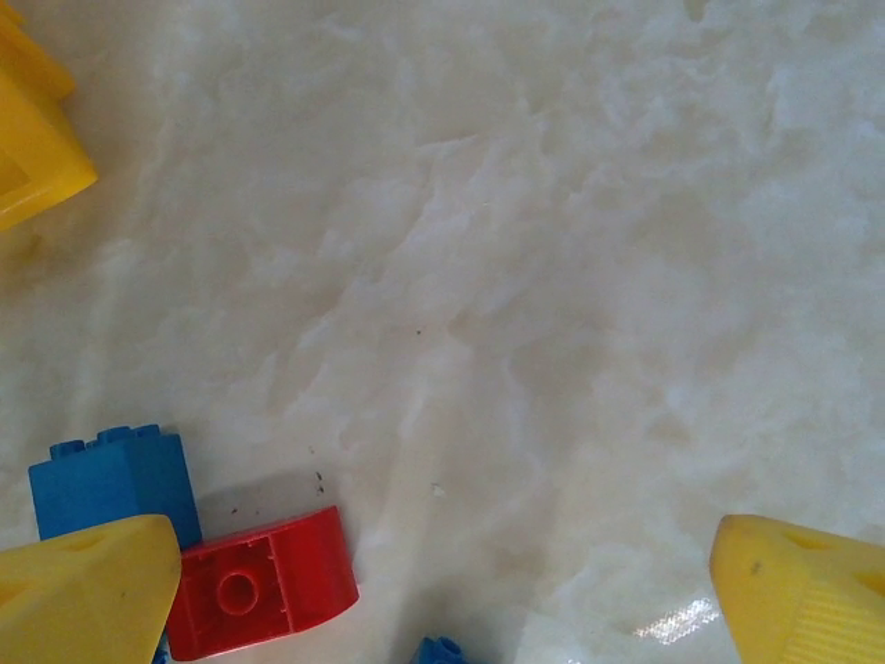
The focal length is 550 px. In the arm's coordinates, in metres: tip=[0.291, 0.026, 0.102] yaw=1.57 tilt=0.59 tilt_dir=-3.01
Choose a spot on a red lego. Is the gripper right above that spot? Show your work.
Red lego: at (256, 587)
Where the gripper would land: (468, 476)
Offset right in the image: about -0.065 m
Offset up in the image: about -0.031 m
Image right, in the arm's axes = (cos(yaw), sin(yaw)) = (cos(1.57), sin(1.57)) = (0.001, 1.000)
Image up, in the arm's axes = (-sin(yaw), cos(yaw)) = (-1.000, 0.001)
Move = offset right * image right + offset up * image up = -0.065 * (0.001, 1.000) + (-0.031) * (-1.000, 0.001) = (0.031, -0.065) m
Goal = tip + move = (0.291, 0.026) + (0.031, -0.065) = (0.322, -0.039) m
Distance to move = sqrt(0.031^2 + (-0.065)^2) = 0.072 m
Lined up (within 0.02 m)? 0.072 >= 0.02, so no
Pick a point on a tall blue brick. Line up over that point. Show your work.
Tall blue brick: at (127, 473)
Where the gripper would land: (468, 476)
Offset right in the image: about -0.101 m
Offset up in the image: about 0.004 m
Image right, in the arm's axes = (cos(yaw), sin(yaw)) = (cos(1.57), sin(1.57)) = (0.001, 1.000)
Image up, in the arm's axes = (-sin(yaw), cos(yaw)) = (-1.000, 0.001)
Move = offset right * image right + offset up * image up = -0.101 * (0.001, 1.000) + 0.004 * (-1.000, 0.001) = (-0.004, -0.101) m
Goal = tip + move = (0.291, 0.026) + (-0.004, -0.101) = (0.287, -0.075) m
Distance to move = sqrt((-0.004)^2 + (-0.101)^2) = 0.101 m
Lined up already (within 0.02 m)? 0.101 >= 0.02, so no
